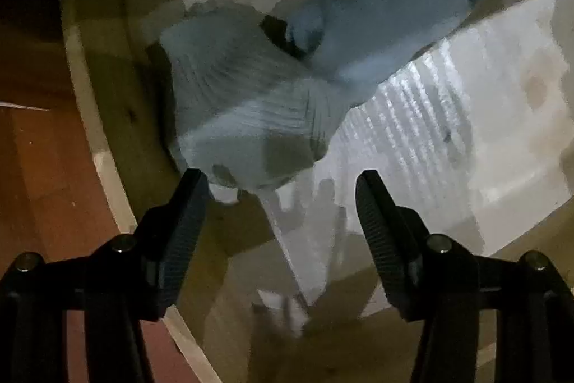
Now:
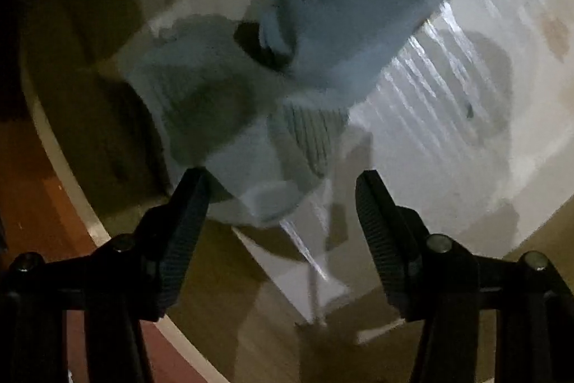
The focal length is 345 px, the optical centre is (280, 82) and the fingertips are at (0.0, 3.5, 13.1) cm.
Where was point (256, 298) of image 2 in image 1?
[225, 272]
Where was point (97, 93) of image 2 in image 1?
[125, 44]
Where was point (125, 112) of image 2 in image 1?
[145, 68]
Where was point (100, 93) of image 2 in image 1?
[127, 45]
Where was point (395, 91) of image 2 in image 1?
[387, 105]
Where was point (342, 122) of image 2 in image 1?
[340, 120]
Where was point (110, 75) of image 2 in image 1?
[137, 33]
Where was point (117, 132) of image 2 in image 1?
[137, 82]
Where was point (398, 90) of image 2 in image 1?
[390, 104]
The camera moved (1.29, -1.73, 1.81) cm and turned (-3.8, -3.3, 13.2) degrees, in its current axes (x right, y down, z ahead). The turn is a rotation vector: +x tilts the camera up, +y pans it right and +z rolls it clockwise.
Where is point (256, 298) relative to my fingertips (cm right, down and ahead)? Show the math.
In image 1: (225, 272)
Lens distortion: too large to triangulate
Estimated depth ≈ 14.0 cm
Right of the camera ≈ -1.2 cm
Down from the camera ≈ 10.2 cm
Offset = (right, down, depth) - fingertips = (-1.2, 10.2, 14.0) - (0.0, 3.5, 13.1) = (-1.2, 6.7, 0.9) cm
Would closing now pinch that exact spot? no
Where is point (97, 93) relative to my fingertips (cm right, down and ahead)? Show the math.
In image 1: (125, 44)
Lens distortion: too large to triangulate
Estimated depth ≈ 14.4 cm
Right of the camera ≈ -8.5 cm
Down from the camera ≈ 0.5 cm
Offset = (right, down, depth) - fingertips = (-8.5, 0.5, 14.4) - (0.0, 3.5, 13.1) = (-8.5, -3.0, 1.3) cm
Would closing now pinch that exact spot? no
